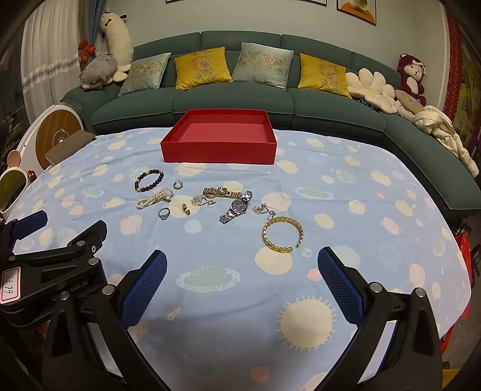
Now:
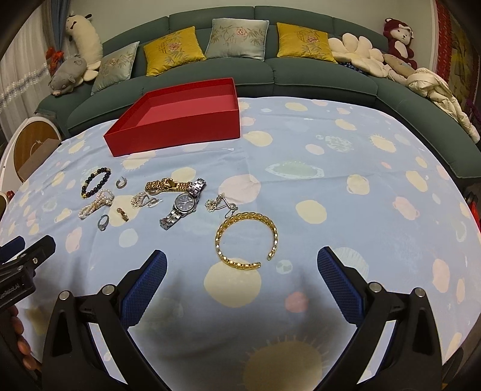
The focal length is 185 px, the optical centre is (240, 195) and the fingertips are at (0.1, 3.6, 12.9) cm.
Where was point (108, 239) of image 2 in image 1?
[171, 226]
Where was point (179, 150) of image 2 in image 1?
[226, 167]
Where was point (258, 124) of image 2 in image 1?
[287, 154]
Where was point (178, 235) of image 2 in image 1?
[234, 228]
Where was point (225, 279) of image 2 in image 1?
[269, 257]
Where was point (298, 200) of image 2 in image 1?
[315, 213]
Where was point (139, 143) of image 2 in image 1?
[190, 155]
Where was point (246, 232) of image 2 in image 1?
[282, 230]
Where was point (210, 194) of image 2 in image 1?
[255, 203]
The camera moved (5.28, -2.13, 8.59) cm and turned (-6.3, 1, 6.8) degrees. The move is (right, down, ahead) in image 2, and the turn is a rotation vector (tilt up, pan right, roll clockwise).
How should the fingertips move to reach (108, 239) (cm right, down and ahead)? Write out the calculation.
Match in image 1: (171, 226)
Lens distortion: too large to triangulate
Depth by eye ≈ 17.0 cm
Right of the camera ≈ -15.4 cm
Down from the camera ≈ 5.1 cm
Offset = (right, down, depth) - fingertips = (-15.4, 5.1, 17.0) - (0.1, 3.6, 12.9) = (-15.5, 1.5, 4.1) cm
Would the fingertips close on that exact spot? no
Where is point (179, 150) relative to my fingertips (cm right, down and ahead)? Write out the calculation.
Match in image 1: (226, 167)
Lens distortion: too large to triangulate
Depth by eye ≈ 27.2 cm
Right of the camera ≈ -9.5 cm
Down from the camera ≈ -6.9 cm
Offset = (right, down, depth) - fingertips = (-9.5, -6.9, 27.2) - (0.1, 3.6, 12.9) = (-9.6, -10.5, 14.3) cm
Would the fingertips close on that exact spot? no
